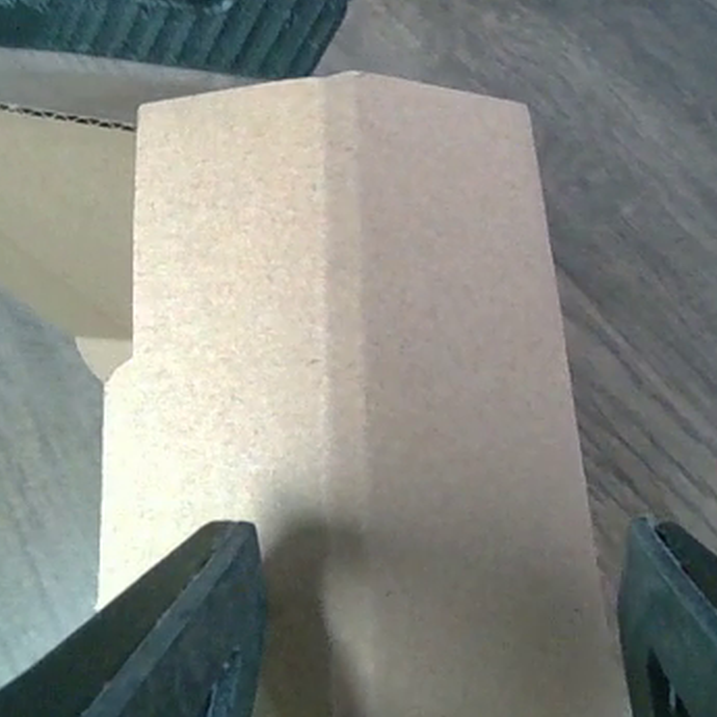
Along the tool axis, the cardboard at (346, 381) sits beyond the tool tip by 0.7 in.
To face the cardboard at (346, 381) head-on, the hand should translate 0.5 in left and 0.6 in up.
